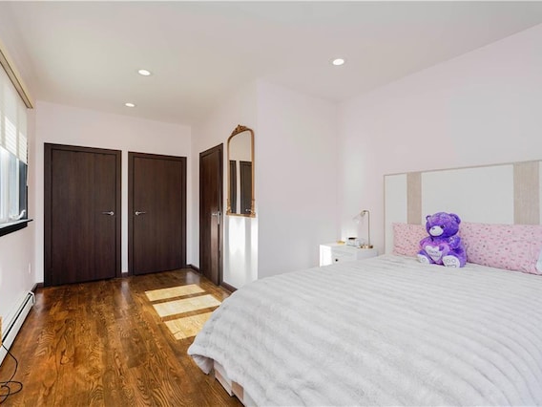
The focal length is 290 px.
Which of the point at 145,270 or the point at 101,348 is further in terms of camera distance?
the point at 145,270

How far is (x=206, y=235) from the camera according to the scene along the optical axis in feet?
14.2

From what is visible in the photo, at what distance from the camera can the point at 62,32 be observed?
2.28m

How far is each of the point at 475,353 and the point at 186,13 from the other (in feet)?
8.12

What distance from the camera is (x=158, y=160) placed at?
4668 mm

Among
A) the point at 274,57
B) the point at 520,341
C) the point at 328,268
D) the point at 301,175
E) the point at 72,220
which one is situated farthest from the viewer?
the point at 72,220

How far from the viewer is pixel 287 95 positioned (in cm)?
332

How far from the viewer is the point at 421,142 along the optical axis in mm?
2845

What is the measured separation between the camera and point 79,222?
4118 millimetres

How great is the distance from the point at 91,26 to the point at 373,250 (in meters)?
3.25

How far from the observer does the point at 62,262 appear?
402 centimetres

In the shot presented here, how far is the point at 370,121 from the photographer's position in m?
3.35

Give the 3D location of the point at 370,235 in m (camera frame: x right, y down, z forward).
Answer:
(1.18, 0.38, 3.32)

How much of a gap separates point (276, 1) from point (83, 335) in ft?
9.66

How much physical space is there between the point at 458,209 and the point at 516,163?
1.78 ft

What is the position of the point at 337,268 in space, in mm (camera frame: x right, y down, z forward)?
(483, 474, 2054)

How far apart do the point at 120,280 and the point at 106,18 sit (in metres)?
3.38

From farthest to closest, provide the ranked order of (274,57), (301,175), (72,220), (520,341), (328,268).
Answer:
(72,220) > (301,175) > (274,57) > (328,268) > (520,341)

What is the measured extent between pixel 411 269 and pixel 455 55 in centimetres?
201

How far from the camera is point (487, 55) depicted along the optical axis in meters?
2.36

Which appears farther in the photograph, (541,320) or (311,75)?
(311,75)

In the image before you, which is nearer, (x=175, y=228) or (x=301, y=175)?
(x=301, y=175)

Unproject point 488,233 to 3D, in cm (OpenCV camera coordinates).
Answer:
(172, 24, 220)
